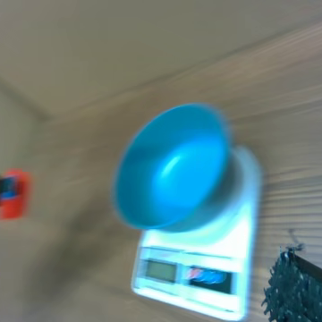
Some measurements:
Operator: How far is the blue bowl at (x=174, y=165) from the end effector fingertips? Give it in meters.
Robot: Approximately 0.339 m.
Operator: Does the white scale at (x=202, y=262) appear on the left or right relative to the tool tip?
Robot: Right.
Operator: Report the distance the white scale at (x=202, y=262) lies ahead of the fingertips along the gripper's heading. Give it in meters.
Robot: Approximately 0.190 m.
